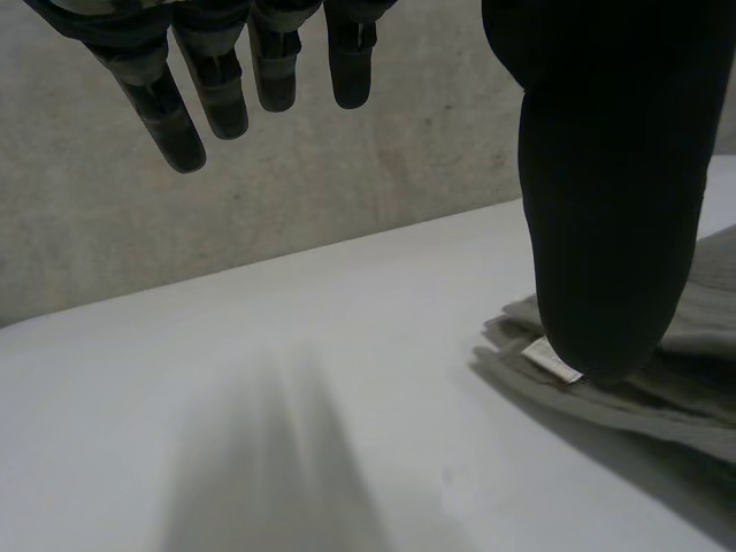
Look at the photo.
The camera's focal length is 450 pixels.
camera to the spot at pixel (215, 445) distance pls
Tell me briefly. 26.0 centimeters or so.
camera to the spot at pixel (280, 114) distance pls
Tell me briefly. 63.0 centimeters or so.
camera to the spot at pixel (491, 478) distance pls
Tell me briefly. 20.4 centimeters or so.
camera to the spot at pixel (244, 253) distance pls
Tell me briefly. 66.5 centimeters or so.
